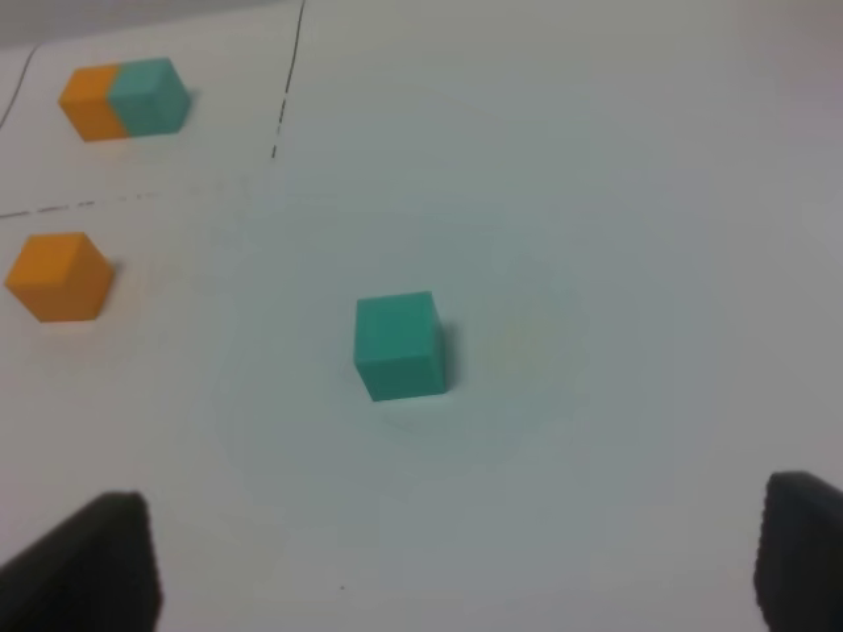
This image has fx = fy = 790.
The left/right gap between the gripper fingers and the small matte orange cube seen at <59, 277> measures 22.1 centimeters to the left.
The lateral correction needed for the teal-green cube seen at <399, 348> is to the left.
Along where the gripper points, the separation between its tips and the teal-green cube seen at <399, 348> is 27.1 centimeters.
